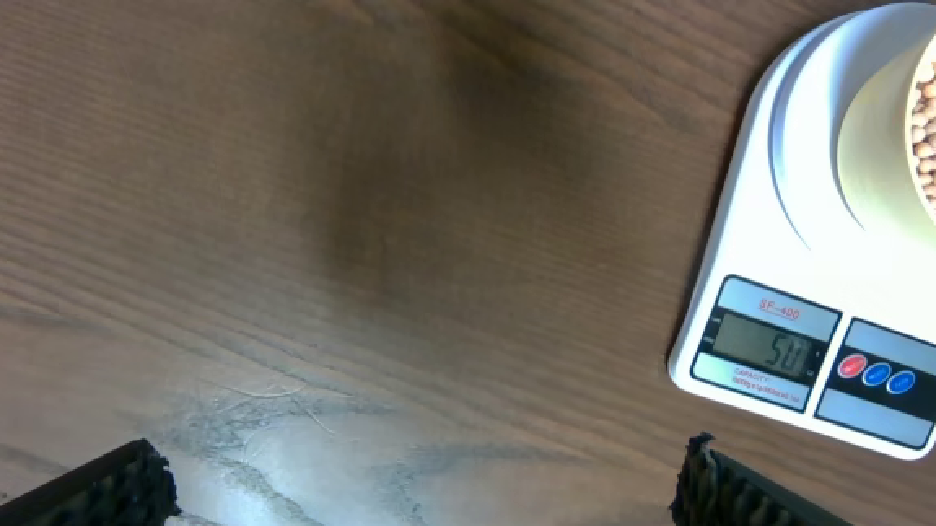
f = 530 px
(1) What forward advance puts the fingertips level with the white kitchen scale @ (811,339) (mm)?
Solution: I'd say 158 mm.
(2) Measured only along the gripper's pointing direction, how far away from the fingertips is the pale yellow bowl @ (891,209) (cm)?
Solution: Approx. 15.2 cm.
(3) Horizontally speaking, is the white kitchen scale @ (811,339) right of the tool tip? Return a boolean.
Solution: True
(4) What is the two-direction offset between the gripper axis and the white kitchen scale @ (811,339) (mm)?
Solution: Go 195 mm right and 66 mm down.
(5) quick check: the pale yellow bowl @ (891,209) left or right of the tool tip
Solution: Right for the pale yellow bowl @ (891,209).
